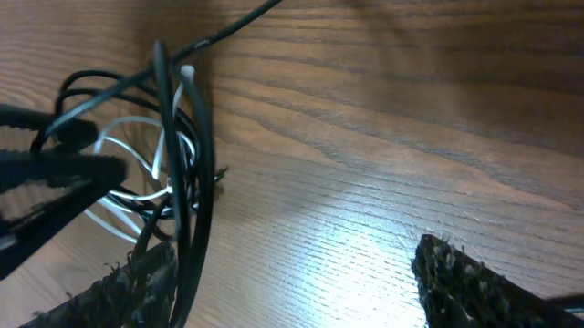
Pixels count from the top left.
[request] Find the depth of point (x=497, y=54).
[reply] about 0.135 meters
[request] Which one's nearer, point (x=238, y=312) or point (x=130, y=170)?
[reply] point (x=238, y=312)
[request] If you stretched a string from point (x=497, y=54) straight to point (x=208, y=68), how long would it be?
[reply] about 0.181 meters
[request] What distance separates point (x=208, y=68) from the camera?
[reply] about 0.223 meters
